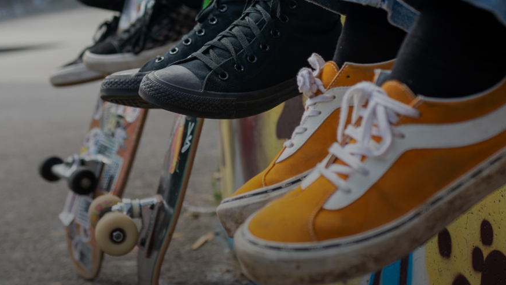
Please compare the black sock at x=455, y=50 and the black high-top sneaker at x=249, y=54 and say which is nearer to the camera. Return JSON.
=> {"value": "black sock"}
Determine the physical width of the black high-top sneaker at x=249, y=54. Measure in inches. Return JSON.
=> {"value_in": 4.1}
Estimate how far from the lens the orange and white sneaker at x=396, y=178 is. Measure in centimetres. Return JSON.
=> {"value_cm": 91.6}
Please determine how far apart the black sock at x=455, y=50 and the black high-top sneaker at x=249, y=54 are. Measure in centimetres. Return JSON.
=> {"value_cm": 34.3}
